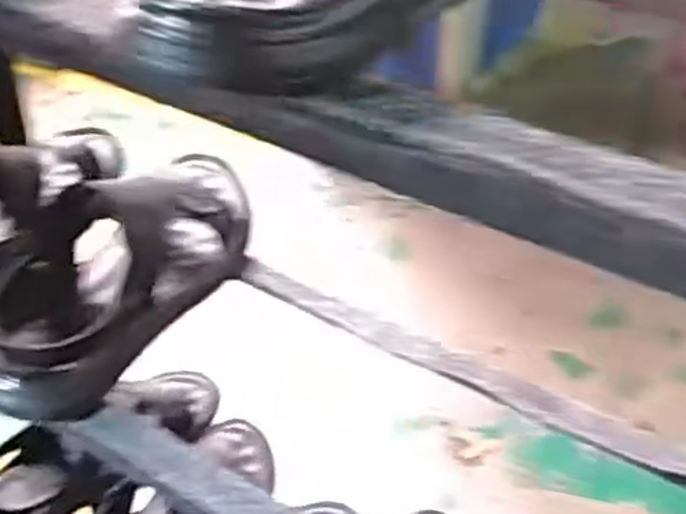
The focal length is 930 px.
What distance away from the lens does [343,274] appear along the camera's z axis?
2.56 m

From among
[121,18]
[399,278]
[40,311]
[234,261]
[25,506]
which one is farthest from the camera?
[399,278]

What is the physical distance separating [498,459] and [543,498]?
174 millimetres

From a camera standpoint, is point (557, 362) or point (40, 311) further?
point (557, 362)

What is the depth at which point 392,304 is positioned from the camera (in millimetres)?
2572

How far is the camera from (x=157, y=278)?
0.68 m

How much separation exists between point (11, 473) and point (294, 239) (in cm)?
163.3

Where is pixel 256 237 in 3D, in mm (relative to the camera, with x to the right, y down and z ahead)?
(-234, -54, 2496)

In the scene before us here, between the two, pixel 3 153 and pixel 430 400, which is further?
pixel 430 400

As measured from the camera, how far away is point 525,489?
6.402ft

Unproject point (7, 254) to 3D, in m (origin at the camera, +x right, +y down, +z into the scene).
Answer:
(-0.258, -0.002, 0.704)

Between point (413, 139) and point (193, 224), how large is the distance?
426mm

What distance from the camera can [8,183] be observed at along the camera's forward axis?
70.9cm

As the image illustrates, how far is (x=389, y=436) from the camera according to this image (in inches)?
84.28

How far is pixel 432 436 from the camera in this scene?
7.008ft

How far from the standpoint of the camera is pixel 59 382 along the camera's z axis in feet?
2.08

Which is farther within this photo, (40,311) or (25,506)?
(25,506)

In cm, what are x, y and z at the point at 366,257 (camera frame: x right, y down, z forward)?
(6.4, 0.2, 257.0)

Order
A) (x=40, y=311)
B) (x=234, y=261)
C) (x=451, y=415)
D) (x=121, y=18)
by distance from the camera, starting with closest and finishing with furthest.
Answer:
(x=121, y=18) < (x=40, y=311) < (x=234, y=261) < (x=451, y=415)

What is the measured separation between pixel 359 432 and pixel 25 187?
5.066 feet

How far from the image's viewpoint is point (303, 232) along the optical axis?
253.1cm

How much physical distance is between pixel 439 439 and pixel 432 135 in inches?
74.23

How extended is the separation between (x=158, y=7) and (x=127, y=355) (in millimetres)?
377
